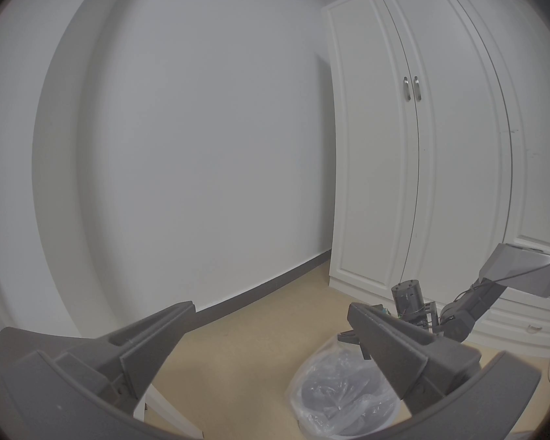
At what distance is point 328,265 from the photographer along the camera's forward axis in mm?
1254

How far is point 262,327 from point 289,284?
383 mm

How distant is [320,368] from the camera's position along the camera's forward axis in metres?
0.31

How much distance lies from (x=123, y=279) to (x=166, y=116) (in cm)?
59.4

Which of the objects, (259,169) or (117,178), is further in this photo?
(259,169)

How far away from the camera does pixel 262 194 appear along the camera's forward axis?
80.7 centimetres

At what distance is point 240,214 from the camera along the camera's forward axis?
74.3 centimetres

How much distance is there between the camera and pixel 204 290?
26.56 inches

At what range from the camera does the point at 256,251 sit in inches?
32.98

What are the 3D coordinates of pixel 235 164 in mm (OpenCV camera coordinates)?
(-165, -237, 687)

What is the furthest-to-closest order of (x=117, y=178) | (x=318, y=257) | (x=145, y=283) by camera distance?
(x=318, y=257) > (x=145, y=283) > (x=117, y=178)

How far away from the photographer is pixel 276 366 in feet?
1.65

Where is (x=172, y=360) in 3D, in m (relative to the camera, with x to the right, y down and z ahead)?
(-0.400, 0.554, 0.477)

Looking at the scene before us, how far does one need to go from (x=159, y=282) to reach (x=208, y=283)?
0.679 ft

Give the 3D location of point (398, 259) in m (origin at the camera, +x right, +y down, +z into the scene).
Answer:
(0.563, 0.176, 0.658)

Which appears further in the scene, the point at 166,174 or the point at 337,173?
the point at 337,173

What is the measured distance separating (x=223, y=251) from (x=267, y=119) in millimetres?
659

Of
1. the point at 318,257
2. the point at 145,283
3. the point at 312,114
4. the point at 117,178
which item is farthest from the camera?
the point at 318,257

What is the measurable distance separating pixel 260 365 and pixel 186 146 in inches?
33.63

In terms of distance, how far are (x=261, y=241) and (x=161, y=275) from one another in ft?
1.58

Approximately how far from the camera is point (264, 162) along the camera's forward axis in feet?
2.56

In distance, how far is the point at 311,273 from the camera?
115.8cm
